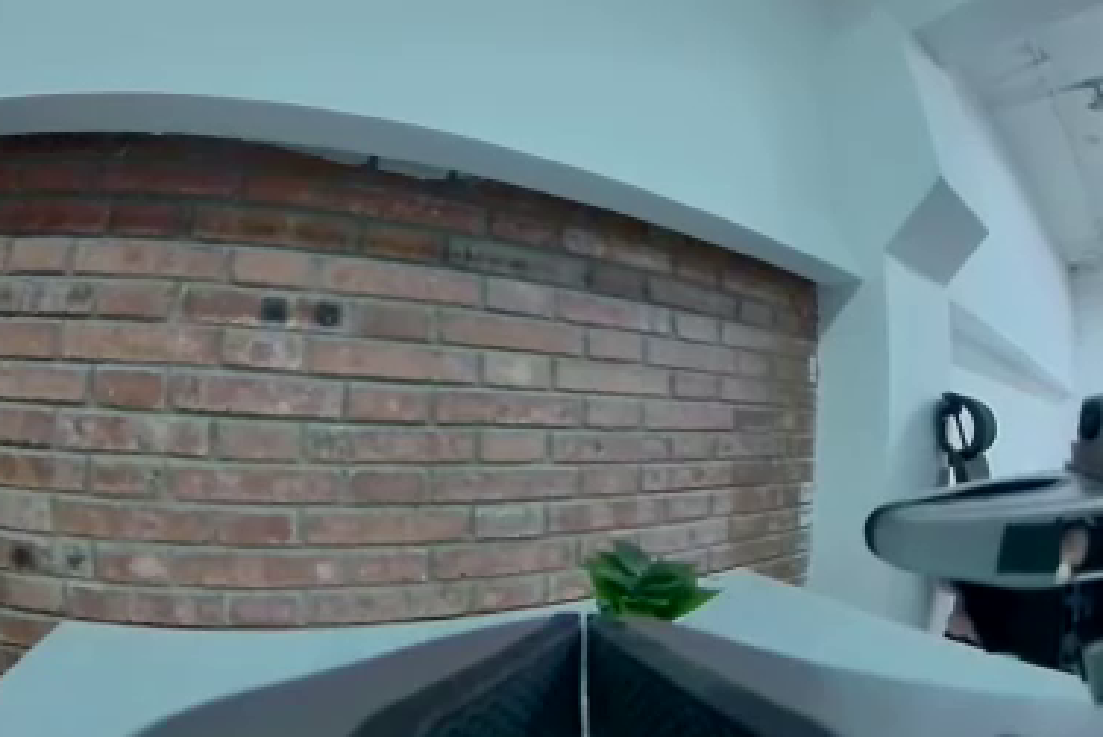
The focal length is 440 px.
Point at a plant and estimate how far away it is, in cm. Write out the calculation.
Location: (632, 579)
Opposite edges: (586, 573), (709, 587)
Size in the image = sqrt((709 - 586)**2 + (587 - 573)**2) = 124 px
True size ~ 14.4 cm
Depth = focal length * true size / size in the image = 440 * 14.4 / 124 = 51.1 cm
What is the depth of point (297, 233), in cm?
52.8
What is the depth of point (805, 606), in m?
0.679
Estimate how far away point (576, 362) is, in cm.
72.8
